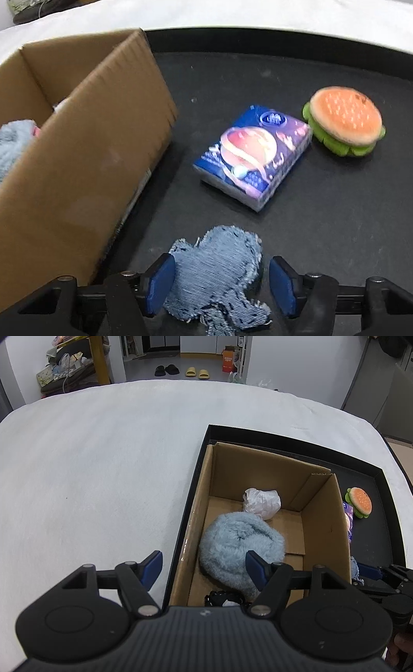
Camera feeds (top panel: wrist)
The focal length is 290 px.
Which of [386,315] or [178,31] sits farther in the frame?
[178,31]

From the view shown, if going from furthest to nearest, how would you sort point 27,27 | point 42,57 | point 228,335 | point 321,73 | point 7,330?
point 27,27 > point 321,73 > point 42,57 > point 228,335 > point 7,330

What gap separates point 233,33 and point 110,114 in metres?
0.203

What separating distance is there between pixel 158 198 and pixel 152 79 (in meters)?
0.085

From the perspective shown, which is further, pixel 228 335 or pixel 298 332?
pixel 228 335

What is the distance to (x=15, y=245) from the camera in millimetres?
107

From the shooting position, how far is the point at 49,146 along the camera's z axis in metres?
0.121

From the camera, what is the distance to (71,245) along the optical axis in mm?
139

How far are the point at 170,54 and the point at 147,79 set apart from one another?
185mm

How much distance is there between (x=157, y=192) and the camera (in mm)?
212

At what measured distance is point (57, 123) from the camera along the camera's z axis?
0.406 ft

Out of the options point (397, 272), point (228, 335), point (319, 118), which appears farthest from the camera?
point (319, 118)

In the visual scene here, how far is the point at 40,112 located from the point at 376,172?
31.4cm

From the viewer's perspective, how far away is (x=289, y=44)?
28.0 centimetres

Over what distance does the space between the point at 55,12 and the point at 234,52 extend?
141.8 centimetres

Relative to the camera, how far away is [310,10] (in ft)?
1.378

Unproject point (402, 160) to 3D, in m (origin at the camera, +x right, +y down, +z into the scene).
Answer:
(0.154, -0.009, 0.191)

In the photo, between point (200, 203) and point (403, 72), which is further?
point (403, 72)

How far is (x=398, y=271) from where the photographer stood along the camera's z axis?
0.143 m

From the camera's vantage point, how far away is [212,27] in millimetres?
301

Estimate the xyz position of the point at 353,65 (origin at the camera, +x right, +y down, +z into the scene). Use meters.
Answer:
(0.152, -0.110, 0.263)

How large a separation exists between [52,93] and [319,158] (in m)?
0.251

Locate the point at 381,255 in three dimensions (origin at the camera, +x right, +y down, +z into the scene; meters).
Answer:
(0.110, 0.053, 0.153)
